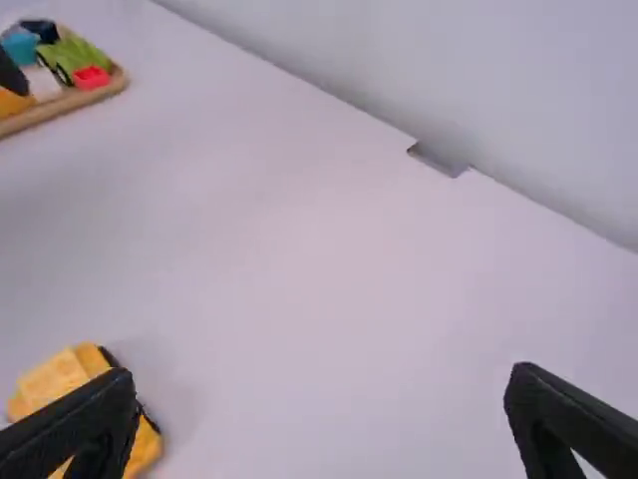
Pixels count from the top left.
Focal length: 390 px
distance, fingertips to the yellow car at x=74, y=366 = 21.2 cm
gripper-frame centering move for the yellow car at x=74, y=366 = left: 15.2 cm and down: 9.9 cm
